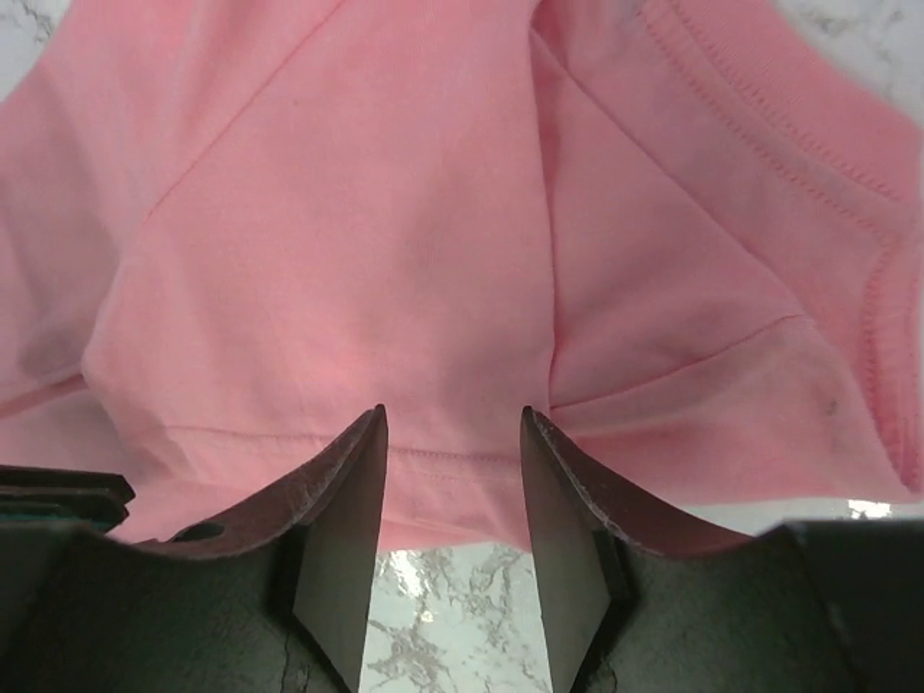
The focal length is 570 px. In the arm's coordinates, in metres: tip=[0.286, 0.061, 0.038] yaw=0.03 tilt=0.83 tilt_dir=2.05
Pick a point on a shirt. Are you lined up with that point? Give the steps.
Shirt: pixel (361, 217)
Where the gripper would land, going straight down: (483, 409)
Offset right in the picture ~ -0.043 m
Offset up in the picture ~ 0.057 m
Picture right, in the arm's axes = (cos(yaw), sin(yaw)) = (cos(0.03), sin(0.03)) = (1.000, 0.030)
Picture up, in the arm's axes = (-sin(yaw), cos(yaw)) = (-0.030, 1.000)
Move = offset right * picture right + offset up * picture up = -0.043 * (1.000, 0.030) + 0.057 * (-0.030, 1.000) = (-0.045, 0.056) m
New position = tip + move = (0.286, 0.061) + (-0.045, 0.056) = (0.241, 0.117) m
Distance to move = sqrt((-0.045)**2 + 0.056**2) = 0.072 m
Lined up (within 0.02 m)? 0.072 >= 0.02, so no
